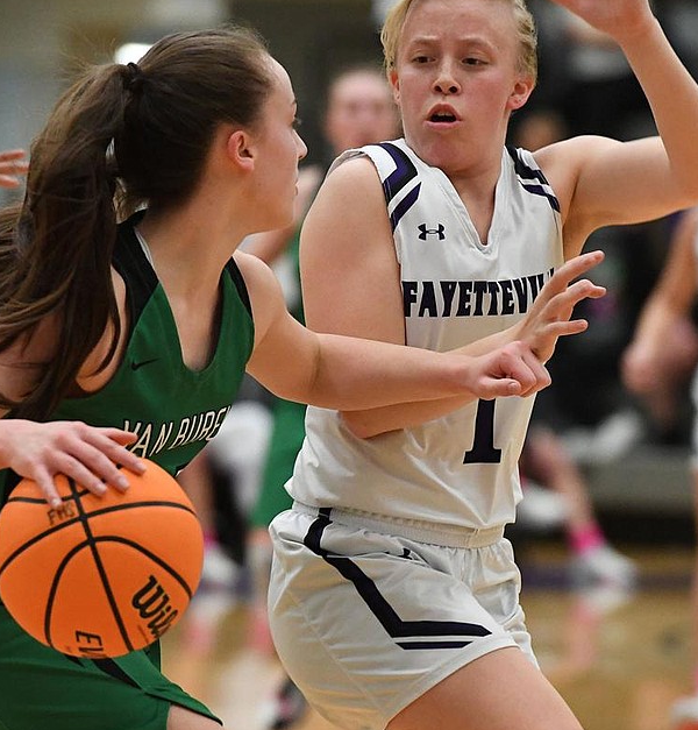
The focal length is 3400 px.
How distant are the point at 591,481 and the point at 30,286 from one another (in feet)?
57.5

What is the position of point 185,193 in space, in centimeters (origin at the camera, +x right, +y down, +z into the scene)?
(-27, -28, 560)

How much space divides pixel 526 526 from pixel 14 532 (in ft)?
54.4

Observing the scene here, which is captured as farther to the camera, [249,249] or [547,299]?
[249,249]

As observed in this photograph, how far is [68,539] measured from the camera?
15.5ft

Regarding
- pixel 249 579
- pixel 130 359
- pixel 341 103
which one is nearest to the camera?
pixel 130 359

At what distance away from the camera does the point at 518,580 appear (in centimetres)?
639

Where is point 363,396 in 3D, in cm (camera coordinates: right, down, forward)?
(3, 6, 596)

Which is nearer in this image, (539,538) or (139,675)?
(139,675)

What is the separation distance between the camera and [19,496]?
483cm

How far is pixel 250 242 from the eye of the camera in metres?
12.3

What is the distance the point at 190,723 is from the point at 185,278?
74cm

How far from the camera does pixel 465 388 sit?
5698mm

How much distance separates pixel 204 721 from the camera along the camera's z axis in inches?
212

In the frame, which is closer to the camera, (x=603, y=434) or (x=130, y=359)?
(x=130, y=359)

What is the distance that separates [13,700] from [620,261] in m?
18.0

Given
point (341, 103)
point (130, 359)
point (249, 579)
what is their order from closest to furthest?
point (130, 359), point (341, 103), point (249, 579)

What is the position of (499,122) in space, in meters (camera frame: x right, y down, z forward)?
(0.28, -0.45, 6.36)

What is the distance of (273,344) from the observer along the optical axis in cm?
596

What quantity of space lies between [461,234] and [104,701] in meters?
1.34

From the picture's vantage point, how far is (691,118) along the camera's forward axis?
624 cm

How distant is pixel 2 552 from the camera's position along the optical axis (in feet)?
15.8

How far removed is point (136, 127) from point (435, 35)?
881 millimetres
